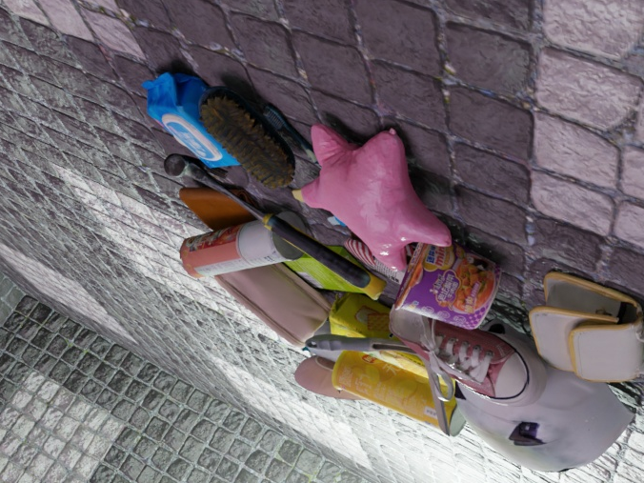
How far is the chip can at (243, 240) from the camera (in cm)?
130.1
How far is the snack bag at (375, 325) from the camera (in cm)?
140.4
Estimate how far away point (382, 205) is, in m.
0.909
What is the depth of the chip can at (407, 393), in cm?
135.0
